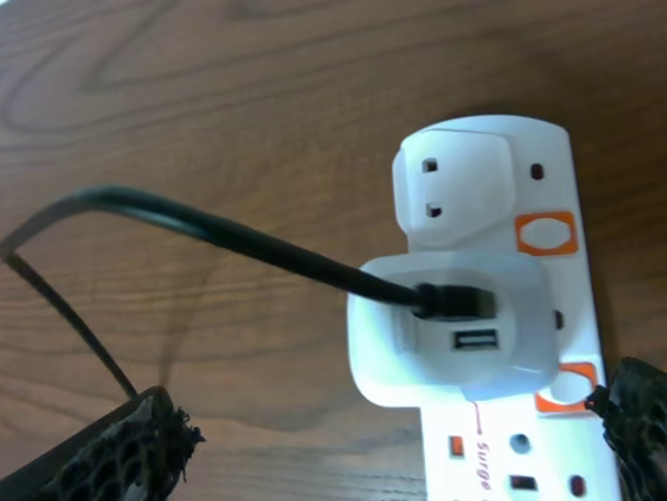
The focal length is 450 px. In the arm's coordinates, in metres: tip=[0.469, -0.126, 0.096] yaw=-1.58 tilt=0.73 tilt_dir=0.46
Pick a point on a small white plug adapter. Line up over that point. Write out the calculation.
Small white plug adapter: at (425, 362)
Going straight down, the gripper lands at: (435, 392)
Gap right in the picture ≈ -0.003 m
Gap up in the picture ≈ 0.009 m
Picture right, in the arm's axes = (cos(yaw), sin(yaw)) = (cos(-1.58), sin(-1.58)) = (-0.009, -1.000)
Picture up, in the arm's axes = (-sin(yaw), cos(yaw)) = (1.000, -0.009)
Move = gap right · picture right + gap up · picture up = -0.003 · (-0.009, -1.000) + 0.009 · (1.000, -0.009) = (0.009, 0.003) m
New position = tip + move = (0.469, -0.126) + (0.009, 0.003) = (0.478, -0.123) m
Length of the move = √(0.009² + 0.003²) = 0.009 m
Already lined up (within 0.02 m)? 0.009 < 0.02, so yes
